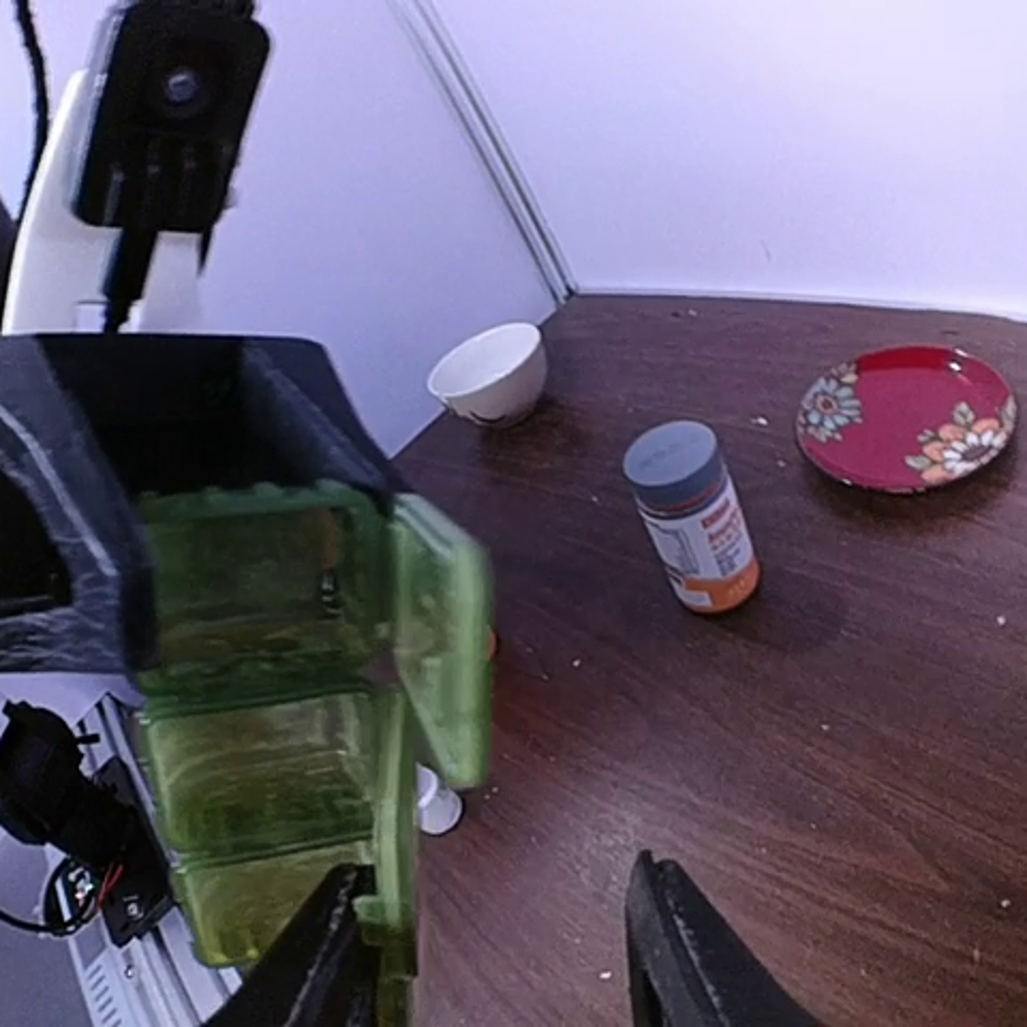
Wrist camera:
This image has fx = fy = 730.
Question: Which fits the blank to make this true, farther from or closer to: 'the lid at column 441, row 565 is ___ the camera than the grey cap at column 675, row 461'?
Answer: Closer to

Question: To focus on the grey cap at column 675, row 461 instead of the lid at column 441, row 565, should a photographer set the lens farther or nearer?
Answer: Farther

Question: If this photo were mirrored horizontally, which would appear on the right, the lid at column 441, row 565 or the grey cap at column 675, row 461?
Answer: The lid

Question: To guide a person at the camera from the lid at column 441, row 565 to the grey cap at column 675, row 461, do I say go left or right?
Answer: Right

